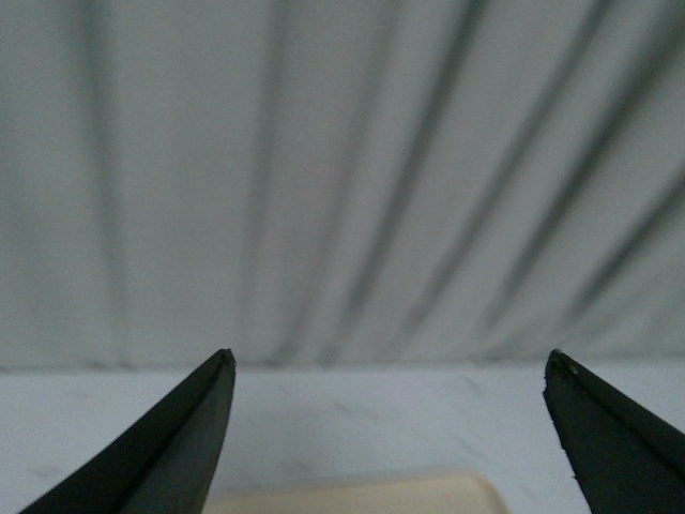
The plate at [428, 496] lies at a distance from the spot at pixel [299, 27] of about 41.0 centimeters.
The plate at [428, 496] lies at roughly 40.4 centimeters from the camera.
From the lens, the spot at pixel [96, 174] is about 30.0 centimeters away.
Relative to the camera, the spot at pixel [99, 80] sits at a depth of 25.8 centimeters.
